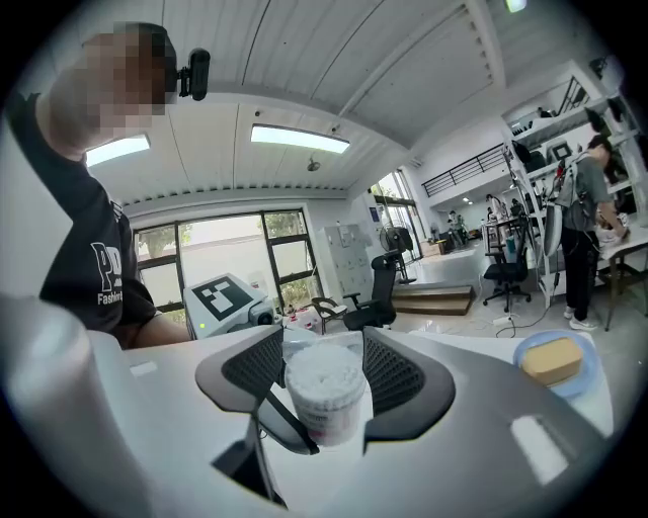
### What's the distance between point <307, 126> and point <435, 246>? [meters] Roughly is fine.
4.96 meters.

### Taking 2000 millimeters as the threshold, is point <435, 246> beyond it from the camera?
Yes.

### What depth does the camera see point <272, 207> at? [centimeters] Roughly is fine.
309 centimeters.

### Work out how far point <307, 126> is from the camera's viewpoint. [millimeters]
1639 millimeters.

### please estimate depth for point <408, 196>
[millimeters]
4859 millimeters.

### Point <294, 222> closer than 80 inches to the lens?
No.

